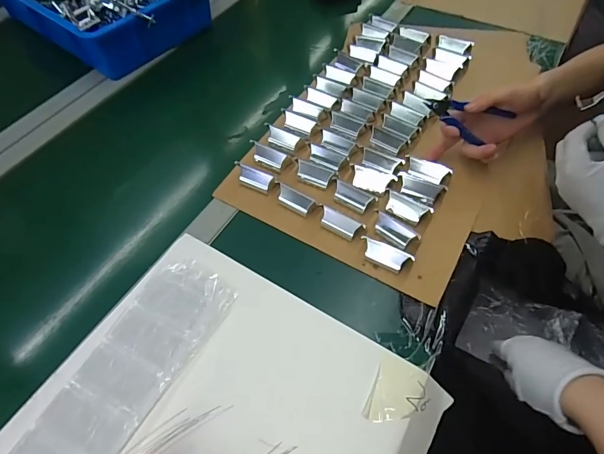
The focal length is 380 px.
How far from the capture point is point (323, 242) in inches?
19.11

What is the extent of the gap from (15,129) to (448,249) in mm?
672

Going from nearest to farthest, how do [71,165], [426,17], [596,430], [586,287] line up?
[596,430] → [586,287] → [71,165] → [426,17]

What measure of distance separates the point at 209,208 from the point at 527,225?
0.430 metres

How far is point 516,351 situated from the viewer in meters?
0.447

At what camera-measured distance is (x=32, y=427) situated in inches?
14.22

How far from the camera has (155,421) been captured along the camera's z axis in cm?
37.3

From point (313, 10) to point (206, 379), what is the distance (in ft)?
2.983

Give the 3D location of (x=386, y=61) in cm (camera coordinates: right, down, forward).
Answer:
(14.9, -29.1, 67.0)

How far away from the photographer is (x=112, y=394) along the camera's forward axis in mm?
374

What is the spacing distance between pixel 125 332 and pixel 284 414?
0.189m

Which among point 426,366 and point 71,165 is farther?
point 71,165

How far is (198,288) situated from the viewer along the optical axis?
441 millimetres

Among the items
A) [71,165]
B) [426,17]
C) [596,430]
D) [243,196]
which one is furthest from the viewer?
[426,17]

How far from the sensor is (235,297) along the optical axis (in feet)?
1.456

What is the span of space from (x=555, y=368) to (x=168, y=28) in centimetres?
80.2

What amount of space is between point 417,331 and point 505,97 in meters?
0.323

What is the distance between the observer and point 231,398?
1.270 feet

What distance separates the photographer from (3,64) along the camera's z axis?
2.795 ft

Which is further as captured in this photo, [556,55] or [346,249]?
[556,55]

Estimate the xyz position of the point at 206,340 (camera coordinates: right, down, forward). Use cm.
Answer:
(-10.4, 12.3, 41.3)

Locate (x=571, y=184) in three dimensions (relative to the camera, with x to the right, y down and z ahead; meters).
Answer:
(0.318, -0.051, 0.450)

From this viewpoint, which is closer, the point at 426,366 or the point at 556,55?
the point at 426,366
